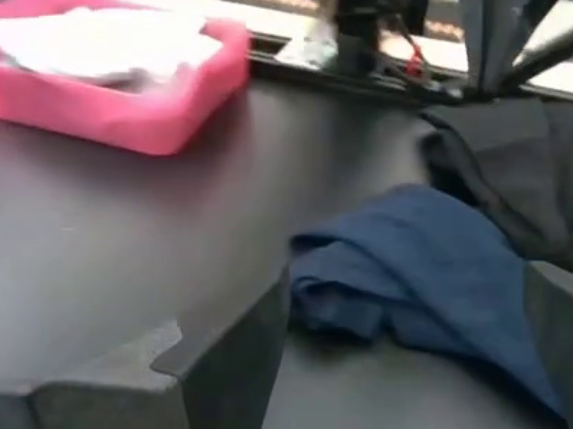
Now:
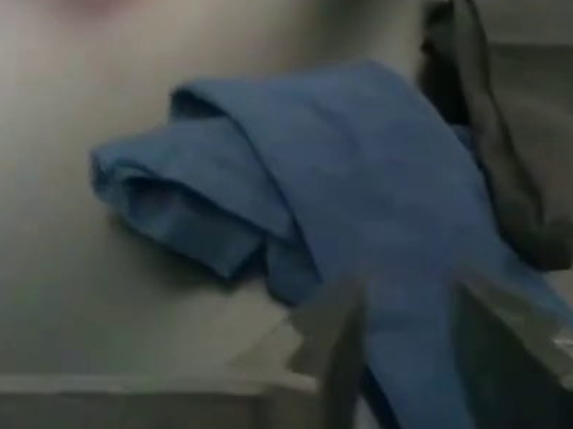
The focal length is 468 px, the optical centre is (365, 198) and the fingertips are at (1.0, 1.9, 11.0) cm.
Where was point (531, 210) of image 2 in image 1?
[538, 240]
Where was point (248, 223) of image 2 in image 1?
[378, 298]
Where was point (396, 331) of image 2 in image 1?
[498, 331]
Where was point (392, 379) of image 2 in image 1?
[501, 362]
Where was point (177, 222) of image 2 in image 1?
[337, 306]
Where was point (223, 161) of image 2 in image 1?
[354, 265]
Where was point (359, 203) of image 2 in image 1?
[440, 268]
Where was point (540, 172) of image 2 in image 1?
[534, 217]
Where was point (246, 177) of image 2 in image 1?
[370, 271]
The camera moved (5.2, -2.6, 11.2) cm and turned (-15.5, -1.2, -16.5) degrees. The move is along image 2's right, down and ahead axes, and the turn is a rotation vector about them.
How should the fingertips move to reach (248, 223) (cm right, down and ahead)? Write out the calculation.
Same point in image 1: (378, 298)
Lens distortion: small
Corrected for the turn = (378, 298) rotated by (15.5, 1.2, 16.5) degrees = (377, 173)
Parallax in x = 377 - 248 = 129 px
Pixels from centre = 377 - 365 = 12 px
Depth = (focal length * move right - pixels from centre * move ahead) / parallax = (468 * 5.2 - 12 * 11.2) / 129 = (2433.6 - 134.4) / 129 = 2299.2 / 129 = 17.8 cm
Right of the camera = (x - centre x) * depth / focal length = (248 - 365) * 17.8 / 468 = -4.5 cm
Down from the camera = (y - centre y) * depth / focal length = (223 - 198) * 17.8 / 468 = 1.0 cm
Offset = (right, down, depth) - fingertips = (-4.5, 1.0, 17.8) - (1.0, 1.9, 11.0) = (-5.5, -0.9, 6.8) cm
Between the fingers? no
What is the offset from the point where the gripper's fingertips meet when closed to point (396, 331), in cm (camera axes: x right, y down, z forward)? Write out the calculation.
Same point in image 1: (498, 331)
Lens distortion: small
Corrected for the turn = (498, 331) rotated by (15.5, 1.2, 16.5) degrees = (478, 235)
Parallax in y = 235 - 331 = -96 px
Pixels from centre = 235 - 198 = 37 px
Depth = (focal length * move down - pixels from centre * move ahead) / parallax = (468 * (-2.6) - 37 * 11.2) / (-96) = (-1216.8 - 414.4) / (-96) = -1631.2 / (-96) = 17.0 cm
Right of the camera = (x - centre x) * depth / focal length = (396 - 365) * 17.0 / 468 = 1.1 cm
Down from the camera = (y - centre y) * depth / focal length = (331 - 198) * 17.0 / 468 = 4.8 cm
Offset = (right, down, depth) - fingertips = (1.1, 4.8, 17.0) - (1.0, 1.9, 11.0) = (0.1, 2.9, 6.0) cm
Between the fingers? no
